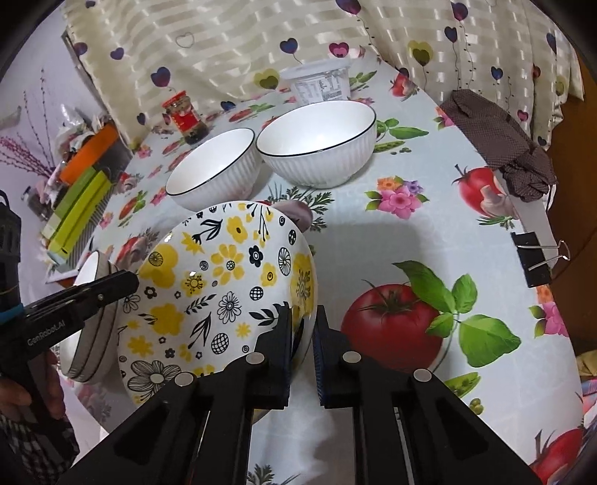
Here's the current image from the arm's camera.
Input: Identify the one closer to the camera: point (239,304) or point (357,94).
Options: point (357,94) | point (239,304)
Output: point (239,304)
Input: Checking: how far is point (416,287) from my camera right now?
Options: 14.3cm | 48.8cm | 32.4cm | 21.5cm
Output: 14.3cm
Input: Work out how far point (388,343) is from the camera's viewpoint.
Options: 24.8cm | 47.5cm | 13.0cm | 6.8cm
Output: 13.0cm
